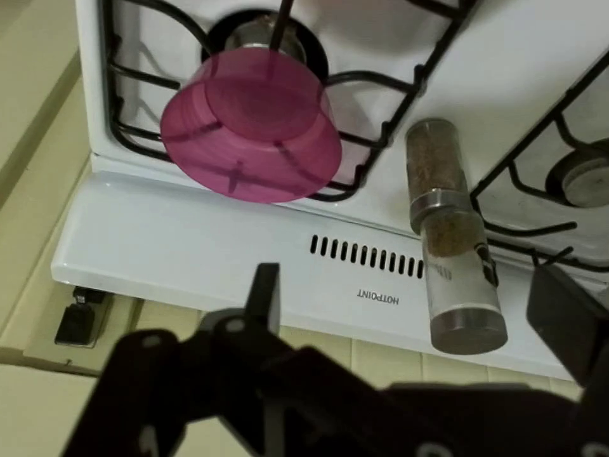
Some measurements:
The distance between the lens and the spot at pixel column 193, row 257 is 0.427 meters.
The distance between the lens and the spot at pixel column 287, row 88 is 0.290 meters.
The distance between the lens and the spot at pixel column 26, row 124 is 0.505 meters.
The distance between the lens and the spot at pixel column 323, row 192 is 0.446 meters.
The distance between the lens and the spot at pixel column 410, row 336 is 0.469 meters.
